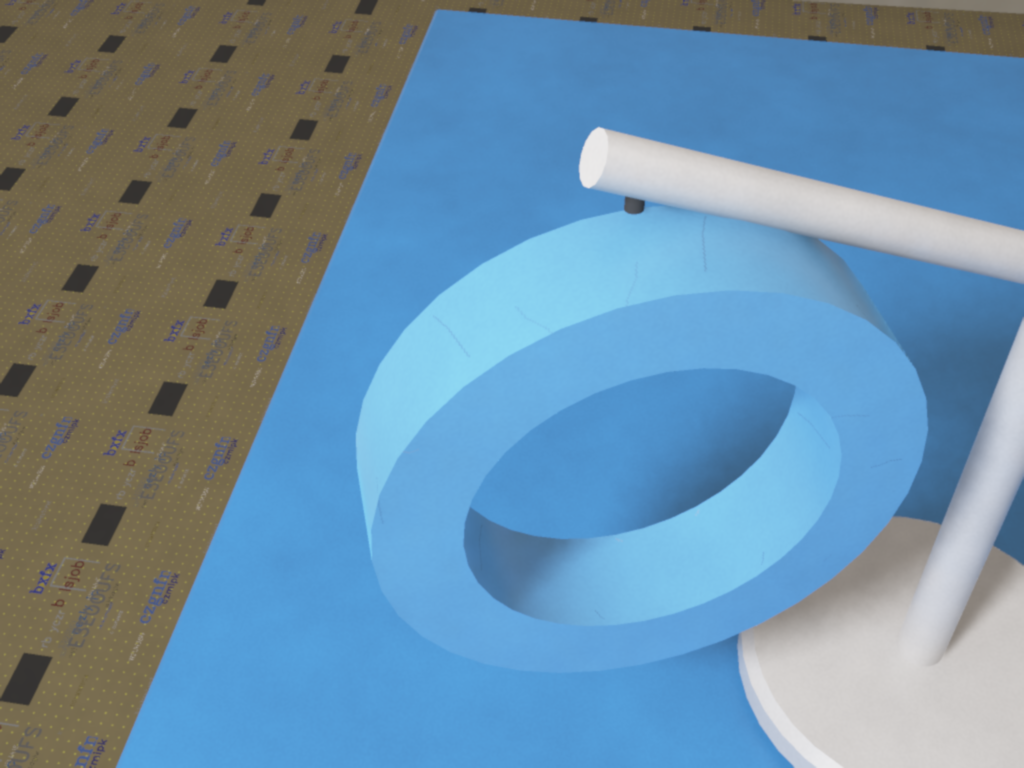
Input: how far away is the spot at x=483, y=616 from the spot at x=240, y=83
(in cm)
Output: 216.4 cm
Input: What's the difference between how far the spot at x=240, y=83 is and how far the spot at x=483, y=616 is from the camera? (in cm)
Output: 202.0 cm
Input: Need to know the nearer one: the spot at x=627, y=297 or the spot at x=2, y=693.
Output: the spot at x=627, y=297
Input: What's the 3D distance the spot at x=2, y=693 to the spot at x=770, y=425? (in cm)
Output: 119.6 cm
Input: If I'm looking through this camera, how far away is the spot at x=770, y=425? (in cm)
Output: 43.1 cm
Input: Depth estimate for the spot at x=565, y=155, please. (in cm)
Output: 54.6 cm
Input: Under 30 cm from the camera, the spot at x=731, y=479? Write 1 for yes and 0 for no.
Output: 0
